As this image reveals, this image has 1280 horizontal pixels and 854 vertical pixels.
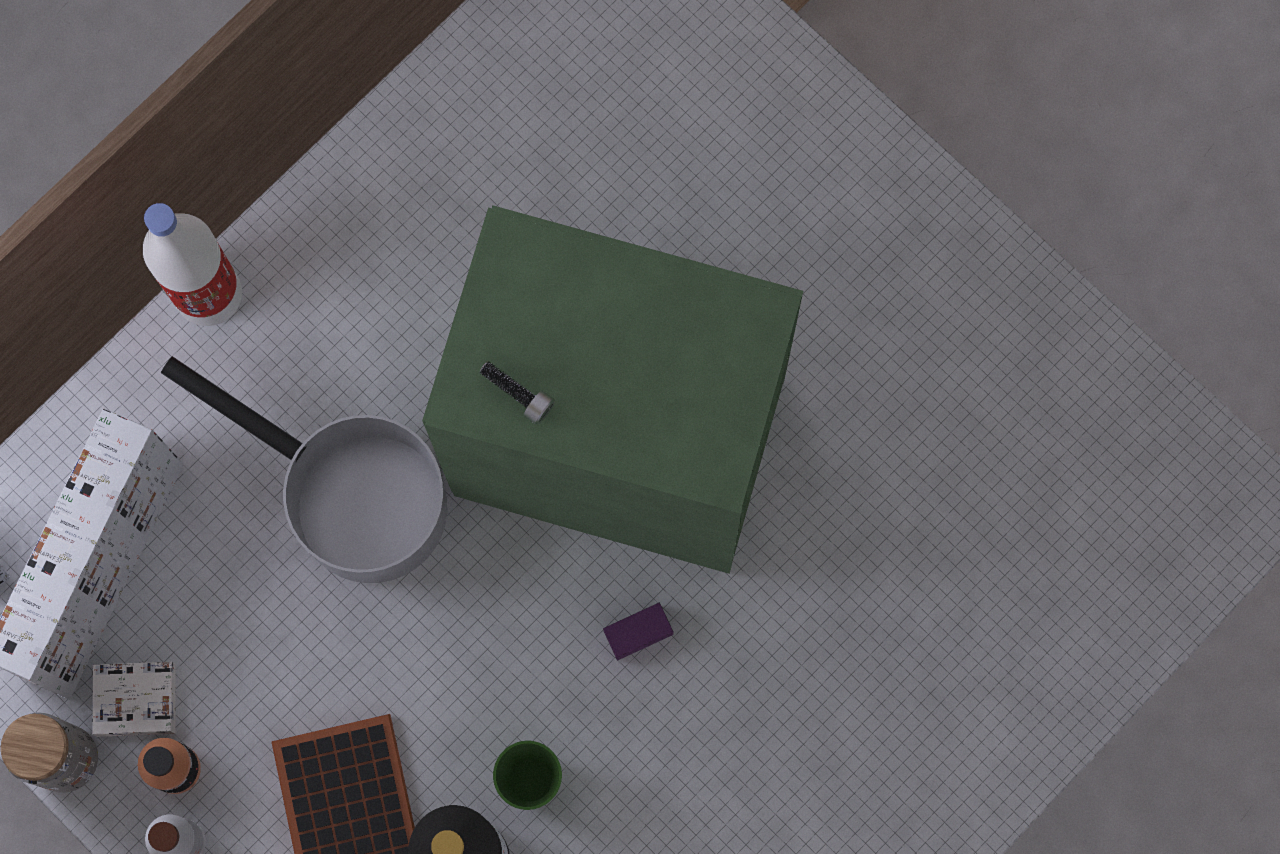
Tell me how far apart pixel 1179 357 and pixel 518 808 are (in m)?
1.265

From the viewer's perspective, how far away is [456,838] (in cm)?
256.4

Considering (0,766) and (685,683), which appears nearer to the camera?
(685,683)

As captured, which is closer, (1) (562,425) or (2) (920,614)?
(1) (562,425)

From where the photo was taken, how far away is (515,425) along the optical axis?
257.2 centimetres

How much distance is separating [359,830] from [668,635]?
0.389 m

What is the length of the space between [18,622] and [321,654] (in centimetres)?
34.2

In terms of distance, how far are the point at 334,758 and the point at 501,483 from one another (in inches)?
14.22

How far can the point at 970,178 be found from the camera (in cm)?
301.8

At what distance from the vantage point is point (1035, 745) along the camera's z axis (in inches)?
113.74

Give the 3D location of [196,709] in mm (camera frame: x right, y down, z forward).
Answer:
(-479, 305, 2902)

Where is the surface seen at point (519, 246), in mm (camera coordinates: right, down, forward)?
(-117, -175, 2608)

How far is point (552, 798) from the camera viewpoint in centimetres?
280.4

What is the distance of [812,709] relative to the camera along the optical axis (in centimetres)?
289.8

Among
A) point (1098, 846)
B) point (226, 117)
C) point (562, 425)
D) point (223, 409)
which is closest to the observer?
point (562, 425)

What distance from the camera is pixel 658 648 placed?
291.3cm

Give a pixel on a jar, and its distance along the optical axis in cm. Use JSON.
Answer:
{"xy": [49, 752], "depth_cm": 274.0}

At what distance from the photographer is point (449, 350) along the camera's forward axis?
8.489 ft
